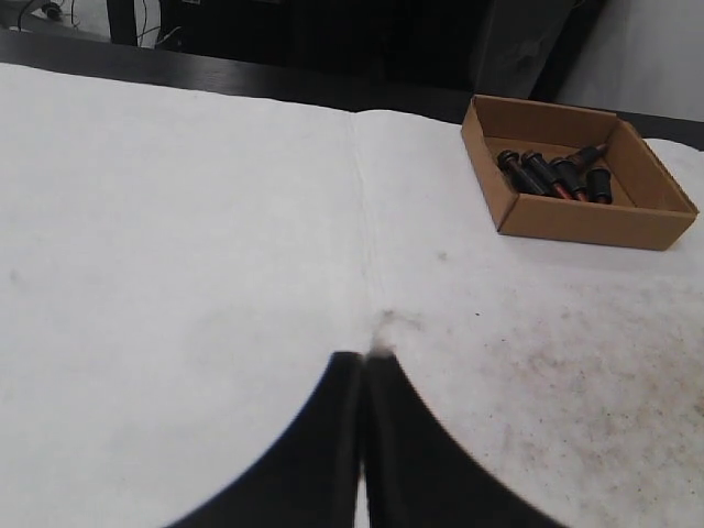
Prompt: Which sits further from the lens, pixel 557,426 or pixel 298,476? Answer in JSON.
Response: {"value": "pixel 557,426"}

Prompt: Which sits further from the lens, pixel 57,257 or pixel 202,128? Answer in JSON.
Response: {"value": "pixel 202,128"}

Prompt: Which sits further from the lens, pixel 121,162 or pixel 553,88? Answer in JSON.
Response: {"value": "pixel 553,88"}

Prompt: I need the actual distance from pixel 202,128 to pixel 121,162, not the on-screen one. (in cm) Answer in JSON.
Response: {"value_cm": 7.7}

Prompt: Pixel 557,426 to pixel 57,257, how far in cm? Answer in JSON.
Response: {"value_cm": 30.9}

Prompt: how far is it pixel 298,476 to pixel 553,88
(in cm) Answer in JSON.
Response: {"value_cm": 162.0}

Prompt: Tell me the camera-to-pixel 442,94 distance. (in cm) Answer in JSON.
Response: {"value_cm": 59.2}

